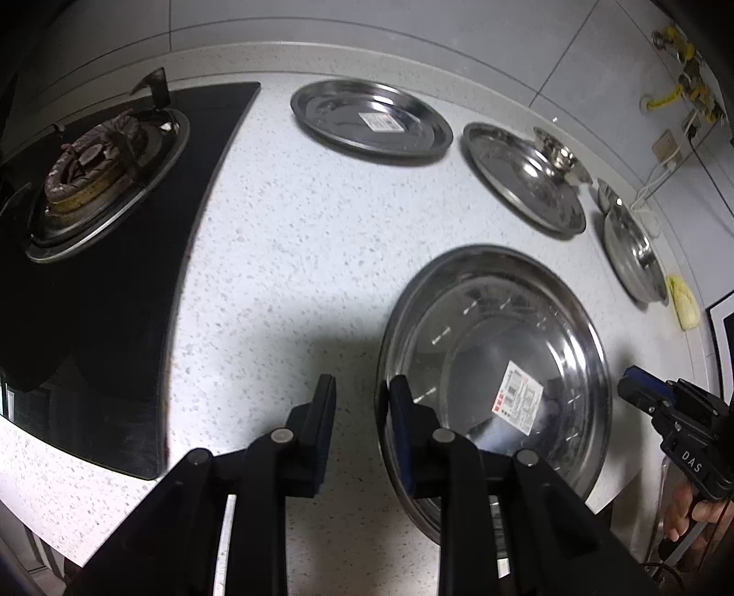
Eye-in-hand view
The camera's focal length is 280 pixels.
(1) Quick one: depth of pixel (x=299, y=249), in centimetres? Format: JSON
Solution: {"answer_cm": 17}
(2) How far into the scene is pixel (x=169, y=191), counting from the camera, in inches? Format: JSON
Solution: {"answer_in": 6}
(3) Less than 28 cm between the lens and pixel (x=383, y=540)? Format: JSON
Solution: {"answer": true}
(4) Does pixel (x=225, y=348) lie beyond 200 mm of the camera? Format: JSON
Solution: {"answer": false}
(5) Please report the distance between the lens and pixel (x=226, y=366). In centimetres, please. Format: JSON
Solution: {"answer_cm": 13}
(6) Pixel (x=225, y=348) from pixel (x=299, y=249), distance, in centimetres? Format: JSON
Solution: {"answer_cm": 7}
